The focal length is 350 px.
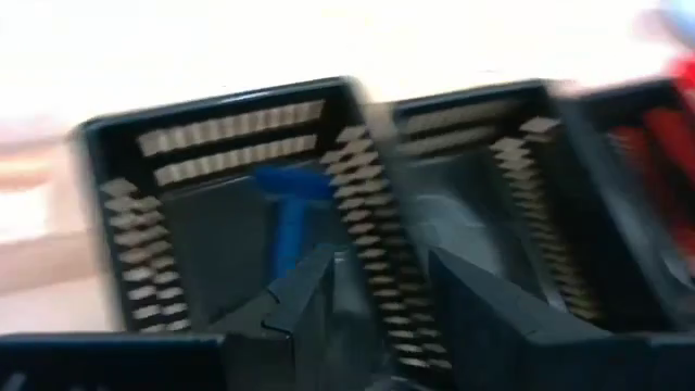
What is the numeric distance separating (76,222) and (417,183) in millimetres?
180

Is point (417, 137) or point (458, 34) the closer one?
point (417, 137)

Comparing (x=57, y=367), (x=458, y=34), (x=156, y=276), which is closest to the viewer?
(x=57, y=367)

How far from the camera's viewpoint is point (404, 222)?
15.1 cm

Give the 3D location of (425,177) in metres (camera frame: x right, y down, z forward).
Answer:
(0.047, -0.014, 0.220)

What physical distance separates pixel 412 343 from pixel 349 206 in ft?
0.243

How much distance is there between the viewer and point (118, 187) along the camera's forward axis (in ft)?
0.465

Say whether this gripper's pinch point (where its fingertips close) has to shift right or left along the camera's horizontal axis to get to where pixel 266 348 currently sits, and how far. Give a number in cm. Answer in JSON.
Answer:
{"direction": "left", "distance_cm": 2.1}

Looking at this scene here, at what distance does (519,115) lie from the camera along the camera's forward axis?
0.213m

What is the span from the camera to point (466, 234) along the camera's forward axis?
215mm

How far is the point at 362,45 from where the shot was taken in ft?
0.811

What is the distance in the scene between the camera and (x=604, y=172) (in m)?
0.186

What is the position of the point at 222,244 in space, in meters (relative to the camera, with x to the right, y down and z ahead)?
(-0.064, 0.023, 0.175)

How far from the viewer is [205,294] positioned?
6.51 inches

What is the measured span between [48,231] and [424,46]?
0.836ft

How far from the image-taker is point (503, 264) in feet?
0.705

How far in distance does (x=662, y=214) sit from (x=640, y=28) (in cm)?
21.9

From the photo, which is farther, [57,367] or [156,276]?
[156,276]

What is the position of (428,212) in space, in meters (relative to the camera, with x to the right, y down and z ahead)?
(0.047, 0.008, 0.212)

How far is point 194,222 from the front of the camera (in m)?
0.175

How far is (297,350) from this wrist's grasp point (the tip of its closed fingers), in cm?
5.2

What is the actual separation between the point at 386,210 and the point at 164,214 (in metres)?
0.108

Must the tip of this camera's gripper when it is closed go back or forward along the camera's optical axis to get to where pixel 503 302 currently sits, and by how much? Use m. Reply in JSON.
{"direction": "back", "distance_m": 0.040}

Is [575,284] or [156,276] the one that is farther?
[575,284]

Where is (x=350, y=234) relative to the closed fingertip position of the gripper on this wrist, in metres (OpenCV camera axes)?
(-0.010, 0.000, 0.083)

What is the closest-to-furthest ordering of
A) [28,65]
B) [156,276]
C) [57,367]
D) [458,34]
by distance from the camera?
1. [57,367]
2. [156,276]
3. [28,65]
4. [458,34]

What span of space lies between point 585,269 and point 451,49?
180 millimetres
